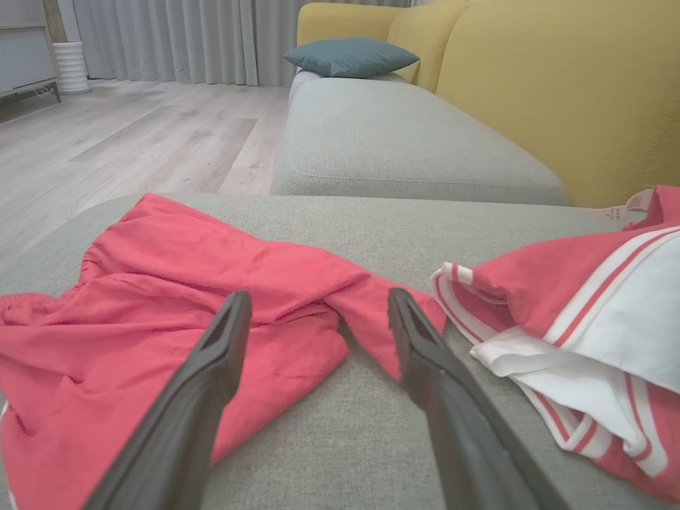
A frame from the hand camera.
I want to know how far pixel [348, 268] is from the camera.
That's 8.9 in.
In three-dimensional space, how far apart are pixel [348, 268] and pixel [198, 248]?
4.2 in
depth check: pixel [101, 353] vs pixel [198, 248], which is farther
Pixel [198, 248] is further away.
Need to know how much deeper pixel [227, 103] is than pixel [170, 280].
Something like 94.4 in.
